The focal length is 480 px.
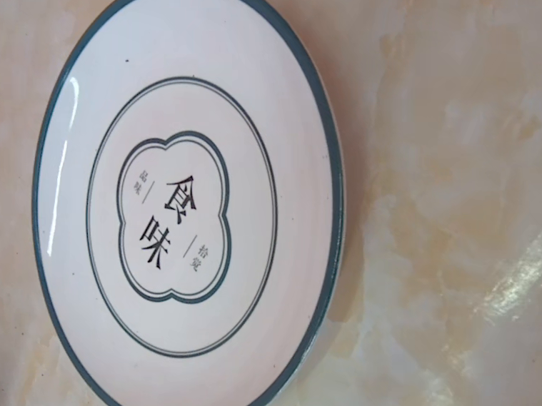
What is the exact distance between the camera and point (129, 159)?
23.4 cm

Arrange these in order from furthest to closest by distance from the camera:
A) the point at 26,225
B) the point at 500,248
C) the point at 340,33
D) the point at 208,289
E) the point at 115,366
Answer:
the point at 26,225 → the point at 115,366 → the point at 208,289 → the point at 340,33 → the point at 500,248

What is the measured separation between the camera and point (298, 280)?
0.174m

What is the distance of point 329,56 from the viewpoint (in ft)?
0.600

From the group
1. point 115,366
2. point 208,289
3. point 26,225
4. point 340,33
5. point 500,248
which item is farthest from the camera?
point 26,225

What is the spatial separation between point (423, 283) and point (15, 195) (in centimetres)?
25.5

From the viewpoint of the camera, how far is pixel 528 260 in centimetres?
14.4

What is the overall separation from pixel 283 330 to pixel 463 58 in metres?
0.105

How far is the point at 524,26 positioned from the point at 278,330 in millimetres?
121

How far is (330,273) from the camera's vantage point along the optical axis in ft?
0.520

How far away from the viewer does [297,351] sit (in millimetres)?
165

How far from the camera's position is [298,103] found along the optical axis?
0.566 ft

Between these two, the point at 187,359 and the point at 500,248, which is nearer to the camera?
the point at 500,248

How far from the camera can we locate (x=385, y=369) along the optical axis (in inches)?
6.51

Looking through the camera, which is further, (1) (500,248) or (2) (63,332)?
(2) (63,332)

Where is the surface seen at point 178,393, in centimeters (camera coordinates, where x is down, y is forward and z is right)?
(8.0, 20.6, -4.1)

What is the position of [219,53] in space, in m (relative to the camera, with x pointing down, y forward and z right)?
(-0.055, 0.198, -0.021)

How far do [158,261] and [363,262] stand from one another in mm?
99

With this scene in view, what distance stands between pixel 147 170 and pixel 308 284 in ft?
0.331

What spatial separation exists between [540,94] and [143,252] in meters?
0.170

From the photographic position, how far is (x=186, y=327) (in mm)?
210

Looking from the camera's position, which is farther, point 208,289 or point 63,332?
point 63,332

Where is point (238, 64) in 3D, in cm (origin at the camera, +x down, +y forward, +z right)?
(-4.9, 19.3, -1.3)
